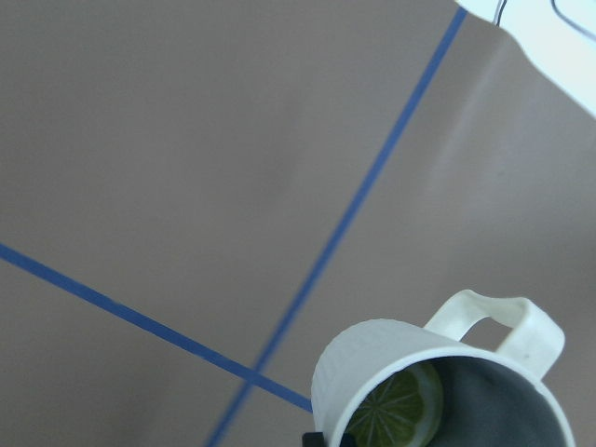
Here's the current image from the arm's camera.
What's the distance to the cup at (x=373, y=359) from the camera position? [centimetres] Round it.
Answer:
18 cm
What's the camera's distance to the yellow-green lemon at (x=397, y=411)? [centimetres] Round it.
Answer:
21 cm
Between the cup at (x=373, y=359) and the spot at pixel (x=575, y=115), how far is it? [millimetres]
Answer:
383 mm
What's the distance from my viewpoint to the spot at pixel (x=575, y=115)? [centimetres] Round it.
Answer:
42 cm
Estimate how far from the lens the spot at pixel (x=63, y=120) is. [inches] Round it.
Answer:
13 in
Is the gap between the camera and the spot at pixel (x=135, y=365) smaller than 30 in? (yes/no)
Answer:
Yes
